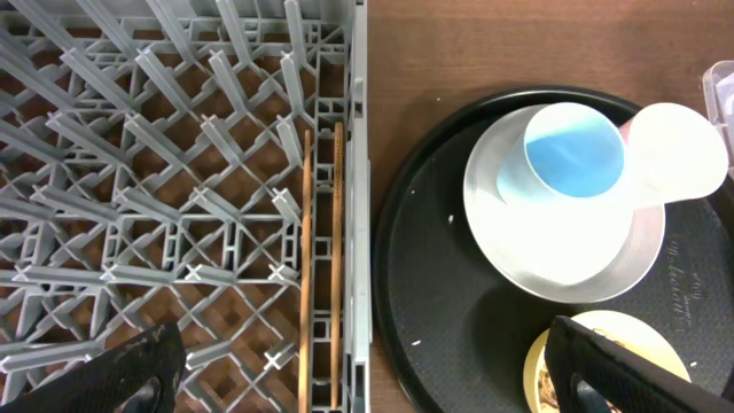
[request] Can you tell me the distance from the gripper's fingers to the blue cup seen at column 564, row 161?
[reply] Roughly 0.279 m
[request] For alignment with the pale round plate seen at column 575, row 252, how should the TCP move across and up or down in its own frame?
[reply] Right 0.192 m, then down 0.117 m
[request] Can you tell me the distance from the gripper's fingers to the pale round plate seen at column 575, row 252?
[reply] Roughly 0.315 m
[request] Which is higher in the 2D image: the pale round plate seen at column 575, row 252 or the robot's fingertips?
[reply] The pale round plate seen at column 575, row 252
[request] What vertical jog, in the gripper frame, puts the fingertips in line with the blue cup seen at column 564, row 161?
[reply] Down 0.029 m
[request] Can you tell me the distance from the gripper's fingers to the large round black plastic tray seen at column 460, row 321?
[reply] Roughly 0.252 m
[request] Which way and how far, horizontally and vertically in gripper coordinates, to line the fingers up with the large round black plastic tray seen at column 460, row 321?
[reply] Right 0.081 m, then down 0.160 m
